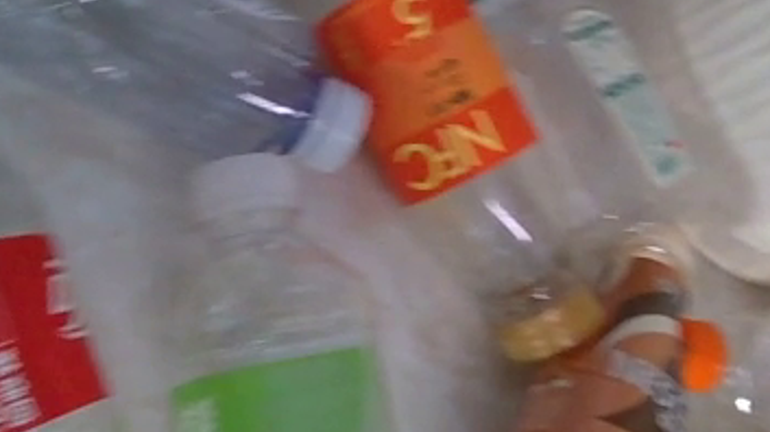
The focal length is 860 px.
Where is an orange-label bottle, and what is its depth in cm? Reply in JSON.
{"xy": [406, 42], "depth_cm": 29.9}
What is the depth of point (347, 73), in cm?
31.1
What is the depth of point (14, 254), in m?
0.207
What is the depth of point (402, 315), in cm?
32.7
